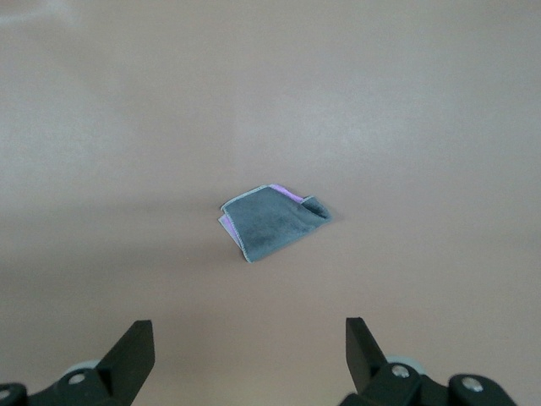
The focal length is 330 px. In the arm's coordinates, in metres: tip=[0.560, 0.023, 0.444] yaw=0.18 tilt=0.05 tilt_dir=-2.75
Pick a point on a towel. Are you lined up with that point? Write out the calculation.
Towel: at (273, 222)
Spot straight below the gripper: (275, 206)
Offset right in the picture ≈ -0.003 m
Offset up in the picture ≈ -0.030 m
Picture right, in the arm's axes = (cos(yaw), sin(yaw)) = (cos(0.18), sin(0.18)) = (0.984, 0.179)
Picture up, in the arm's axes = (-sin(yaw), cos(yaw)) = (-0.179, 0.984)
Move = offset right · picture right + offset up · picture up = -0.003 · (0.984, 0.179) + (-0.030) · (-0.179, 0.984) = (0.002, -0.030) m
New position = tip + move = (0.560, 0.023) + (0.002, -0.030) = (0.562, -0.007) m
Distance to move = √(0.002² + (-0.030)²) = 0.030 m
Lined up (within 0.02 m)? 0.030 ≥ 0.02, so no
